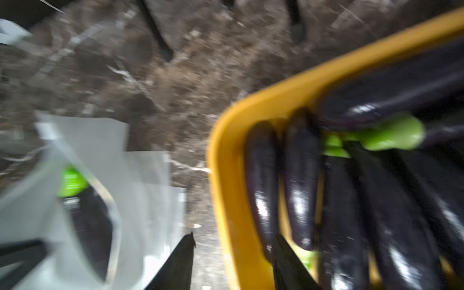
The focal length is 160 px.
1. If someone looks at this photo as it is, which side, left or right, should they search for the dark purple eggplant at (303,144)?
Right.
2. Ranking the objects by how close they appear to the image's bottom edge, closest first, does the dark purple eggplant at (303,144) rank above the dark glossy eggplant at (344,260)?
No.
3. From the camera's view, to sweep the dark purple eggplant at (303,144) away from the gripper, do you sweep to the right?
Yes.
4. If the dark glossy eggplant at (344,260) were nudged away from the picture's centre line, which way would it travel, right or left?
Right.
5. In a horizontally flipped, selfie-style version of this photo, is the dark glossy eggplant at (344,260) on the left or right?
Left.
